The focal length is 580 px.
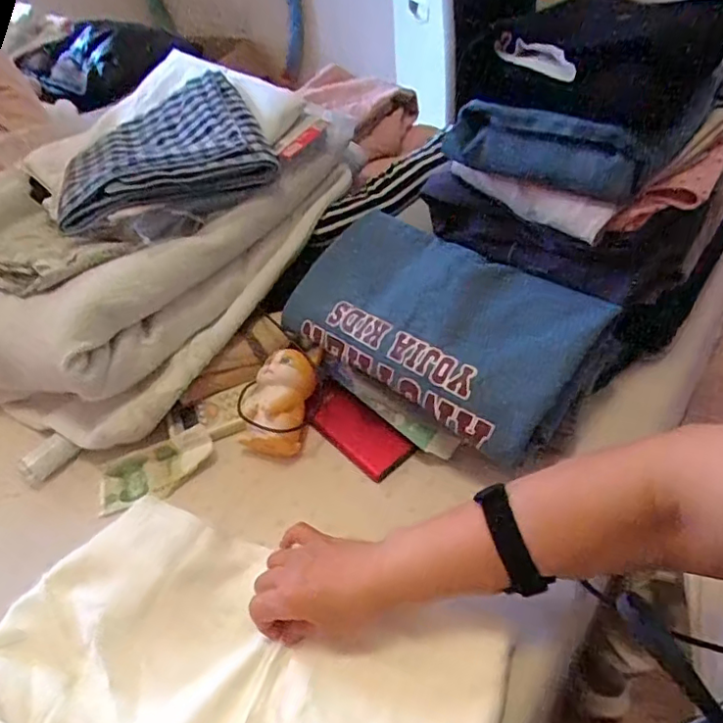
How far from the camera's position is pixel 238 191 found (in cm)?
66.7

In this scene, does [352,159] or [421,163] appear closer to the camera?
[421,163]

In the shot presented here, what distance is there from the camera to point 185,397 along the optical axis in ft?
2.111

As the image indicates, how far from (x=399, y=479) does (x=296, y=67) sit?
1909mm

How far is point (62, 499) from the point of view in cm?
59.9

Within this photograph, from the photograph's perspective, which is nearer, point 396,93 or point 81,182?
point 81,182

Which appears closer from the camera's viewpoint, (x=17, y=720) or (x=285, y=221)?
(x=17, y=720)

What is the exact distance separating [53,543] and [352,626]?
32.4 cm

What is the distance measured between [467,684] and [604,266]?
383 mm

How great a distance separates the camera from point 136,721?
1.463ft

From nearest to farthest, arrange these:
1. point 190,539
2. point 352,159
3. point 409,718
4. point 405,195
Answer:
point 409,718 → point 190,539 → point 405,195 → point 352,159

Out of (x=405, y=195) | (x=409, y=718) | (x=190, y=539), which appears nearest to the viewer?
(x=409, y=718)

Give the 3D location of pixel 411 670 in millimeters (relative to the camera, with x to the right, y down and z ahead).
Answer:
(38, 235, 440)

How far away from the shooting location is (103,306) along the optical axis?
1.877 ft

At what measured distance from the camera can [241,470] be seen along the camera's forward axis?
60.2 centimetres

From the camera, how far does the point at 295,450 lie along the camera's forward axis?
60.8 cm

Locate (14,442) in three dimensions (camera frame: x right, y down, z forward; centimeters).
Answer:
(-39.0, 9.1, 65.0)

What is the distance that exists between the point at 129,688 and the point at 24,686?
0.086 meters

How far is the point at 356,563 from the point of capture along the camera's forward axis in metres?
0.434

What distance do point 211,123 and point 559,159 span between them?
1.389 feet

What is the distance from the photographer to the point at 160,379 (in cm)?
62.1

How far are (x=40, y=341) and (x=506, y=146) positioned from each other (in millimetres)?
481

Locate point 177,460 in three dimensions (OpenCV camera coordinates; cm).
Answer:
(-19.2, 10.4, 60.5)
